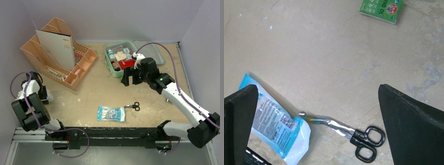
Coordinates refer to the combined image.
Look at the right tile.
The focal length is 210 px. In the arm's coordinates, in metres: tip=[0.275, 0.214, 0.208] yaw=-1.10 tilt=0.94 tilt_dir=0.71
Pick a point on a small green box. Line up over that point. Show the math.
Small green box: at (381, 6)
Where the gripper would land: (356, 77)
Gap right in the image: about 0.041 m
Gap up in the image: about 0.105 m
Image right, in the arm's axes = (cos(yaw), sin(yaw)) = (cos(-1.10), sin(-1.10)) = (0.454, -0.891)
Image up, in the arm's axes = (-sin(yaw), cos(yaw)) = (0.891, 0.454)
Move = gap right * image right + gap up * image up = 0.041 * (0.454, -0.891) + 0.105 * (0.891, 0.454) = (0.112, 0.011) m
New position = tip + move = (0.275, 0.214) + (0.112, 0.011) = (0.387, 0.225) m
Distance to move = sqrt(0.112^2 + 0.011^2) = 0.113 m
Already lined up (within 0.02 m)? 0.113 >= 0.02, so no
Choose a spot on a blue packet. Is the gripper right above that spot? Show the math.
Blue packet: at (276, 123)
Where the gripper would land: (356, 77)
Gap right in the image: about -0.135 m
Gap up in the image: about -0.082 m
Image right, in the arm's axes = (cos(yaw), sin(yaw)) = (cos(-1.10), sin(-1.10)) = (0.454, -0.891)
Image up, in the arm's axes = (-sin(yaw), cos(yaw)) = (0.891, 0.454)
Move = gap right * image right + gap up * image up = -0.135 * (0.454, -0.891) + (-0.082) * (0.891, 0.454) = (-0.134, 0.083) m
New position = tip + move = (0.275, 0.214) + (-0.134, 0.083) = (0.141, 0.297) m
Distance to move = sqrt((-0.134)^2 + 0.083^2) = 0.158 m
Lined up (within 0.02 m)? 0.158 >= 0.02, so no
